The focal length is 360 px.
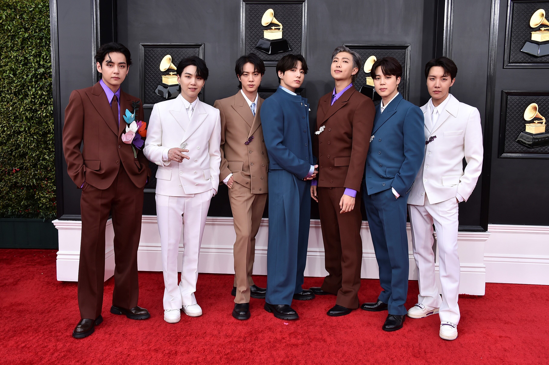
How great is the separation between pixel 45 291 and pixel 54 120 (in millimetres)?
1423

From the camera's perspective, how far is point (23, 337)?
7.38ft

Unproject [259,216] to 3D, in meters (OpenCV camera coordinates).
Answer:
(-0.11, 0.25, 2.72)

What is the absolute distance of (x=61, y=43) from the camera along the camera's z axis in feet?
10.1

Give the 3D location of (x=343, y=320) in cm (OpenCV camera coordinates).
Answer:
(48, 95, 250)

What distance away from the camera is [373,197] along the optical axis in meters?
2.51

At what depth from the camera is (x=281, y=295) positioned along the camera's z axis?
256 centimetres

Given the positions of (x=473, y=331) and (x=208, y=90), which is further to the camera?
(x=208, y=90)

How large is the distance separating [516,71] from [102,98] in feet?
10.8

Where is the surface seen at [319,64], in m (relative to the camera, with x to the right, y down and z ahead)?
(0.40, -1.06, 3.25)

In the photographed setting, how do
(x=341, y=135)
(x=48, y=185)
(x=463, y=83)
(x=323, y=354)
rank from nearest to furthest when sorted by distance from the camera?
(x=323, y=354) < (x=341, y=135) < (x=463, y=83) < (x=48, y=185)

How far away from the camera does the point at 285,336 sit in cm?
229

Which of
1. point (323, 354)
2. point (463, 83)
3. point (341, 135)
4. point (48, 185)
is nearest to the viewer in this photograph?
point (323, 354)

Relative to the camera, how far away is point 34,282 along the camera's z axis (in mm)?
3098

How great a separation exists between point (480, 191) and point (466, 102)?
0.75m

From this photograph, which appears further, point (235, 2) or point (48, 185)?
point (48, 185)

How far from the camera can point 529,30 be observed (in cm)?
308

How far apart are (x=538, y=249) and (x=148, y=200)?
11.6 feet

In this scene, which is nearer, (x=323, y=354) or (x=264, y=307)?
(x=323, y=354)

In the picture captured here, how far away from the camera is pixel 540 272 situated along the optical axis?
10.4 ft

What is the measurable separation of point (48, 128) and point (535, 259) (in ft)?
15.8

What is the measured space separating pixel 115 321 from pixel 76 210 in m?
1.18

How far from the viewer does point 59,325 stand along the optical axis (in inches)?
94.1
